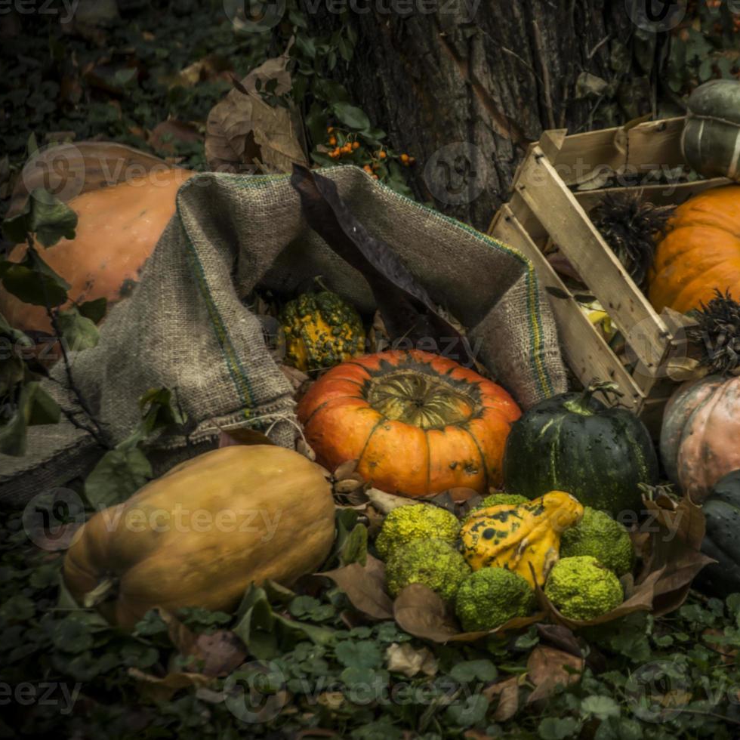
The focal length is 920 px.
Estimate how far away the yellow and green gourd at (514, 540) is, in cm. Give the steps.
Endpoints: (465, 518), (582, 518)
True span ≈ 33.2 cm
Span in the image = 582 - 465 = 117 px
Distance from the camera = focal length · true span / span in the image = 920 · 33.2 / 117 = 261.1 cm
